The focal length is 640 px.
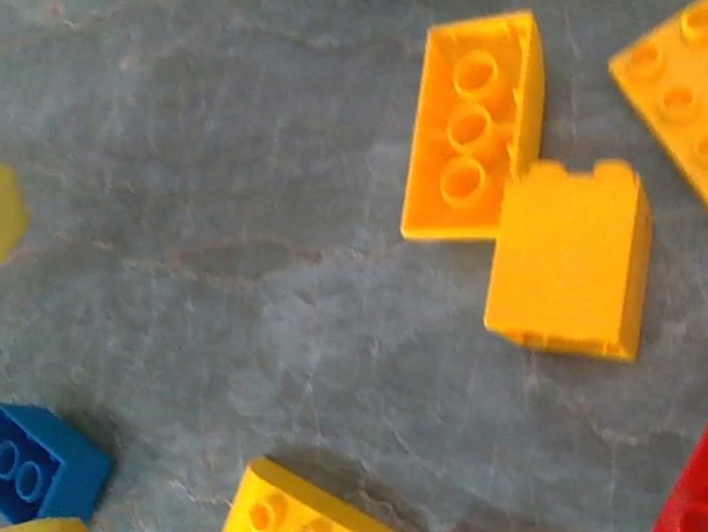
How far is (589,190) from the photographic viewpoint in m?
0.146

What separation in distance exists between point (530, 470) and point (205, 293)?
0.136 metres

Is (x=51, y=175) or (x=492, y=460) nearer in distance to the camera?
(x=492, y=460)

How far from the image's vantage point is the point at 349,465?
0.637ft

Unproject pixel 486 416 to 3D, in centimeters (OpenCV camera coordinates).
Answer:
(3.7, 4.2, 17.6)

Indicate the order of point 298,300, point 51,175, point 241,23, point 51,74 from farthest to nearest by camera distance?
point 51,74, point 51,175, point 241,23, point 298,300

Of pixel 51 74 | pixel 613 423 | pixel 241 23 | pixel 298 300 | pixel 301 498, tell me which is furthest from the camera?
pixel 51 74

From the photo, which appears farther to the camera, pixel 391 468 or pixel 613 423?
pixel 391 468

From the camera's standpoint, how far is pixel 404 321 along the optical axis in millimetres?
197

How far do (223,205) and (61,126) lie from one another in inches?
4.70

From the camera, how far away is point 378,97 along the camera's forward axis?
226 mm

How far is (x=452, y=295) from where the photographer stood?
0.628 feet

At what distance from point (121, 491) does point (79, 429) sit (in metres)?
0.036

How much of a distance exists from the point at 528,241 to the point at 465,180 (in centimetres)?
3.5

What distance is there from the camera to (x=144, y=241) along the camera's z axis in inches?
10.56

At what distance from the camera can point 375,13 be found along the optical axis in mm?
237

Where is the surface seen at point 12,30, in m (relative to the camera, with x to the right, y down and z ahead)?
(-0.181, -0.125, 0.365)

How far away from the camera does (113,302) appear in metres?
0.269

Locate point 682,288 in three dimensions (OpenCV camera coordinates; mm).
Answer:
(85, 6, 158)

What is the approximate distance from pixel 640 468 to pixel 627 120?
9.6cm

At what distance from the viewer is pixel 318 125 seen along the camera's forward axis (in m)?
0.237

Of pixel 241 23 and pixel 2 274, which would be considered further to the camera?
pixel 2 274

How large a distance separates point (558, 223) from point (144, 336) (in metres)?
0.171
